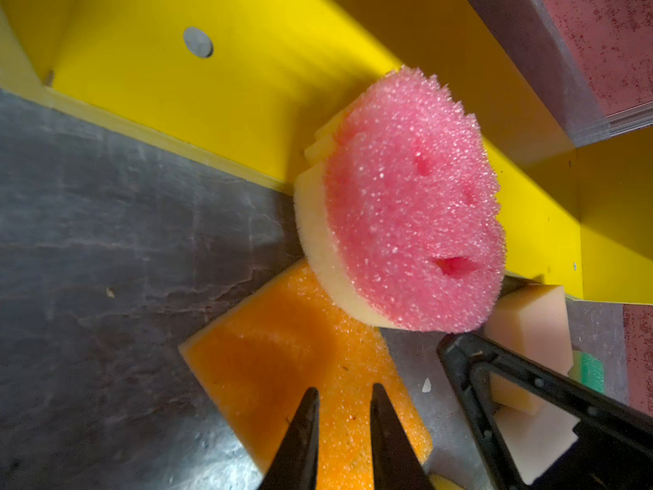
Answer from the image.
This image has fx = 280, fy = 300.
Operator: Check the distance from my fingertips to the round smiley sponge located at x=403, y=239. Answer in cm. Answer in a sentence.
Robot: The round smiley sponge located at x=403, y=239 sits 5.7cm from the gripper's fingertips.
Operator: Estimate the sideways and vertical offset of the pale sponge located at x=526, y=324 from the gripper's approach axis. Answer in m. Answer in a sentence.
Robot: Aligning the claw with the pale sponge located at x=526, y=324 in the end effector's frame takes 0.138m right and 0.056m down.
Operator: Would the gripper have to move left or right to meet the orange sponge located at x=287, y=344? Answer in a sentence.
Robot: In this image, the orange sponge located at x=287, y=344 sits on the gripper's left.
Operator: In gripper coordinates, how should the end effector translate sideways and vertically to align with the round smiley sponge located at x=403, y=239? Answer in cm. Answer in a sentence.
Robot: Aligning the claw with the round smiley sponge located at x=403, y=239 in the gripper's own frame takes 2.2cm right and 4.5cm up.
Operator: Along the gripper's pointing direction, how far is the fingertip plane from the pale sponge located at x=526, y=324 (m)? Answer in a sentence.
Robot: The forward distance from the fingertips along the gripper's pointing direction to the pale sponge located at x=526, y=324 is 0.097m.
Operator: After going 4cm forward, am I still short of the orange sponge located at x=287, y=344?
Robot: No.
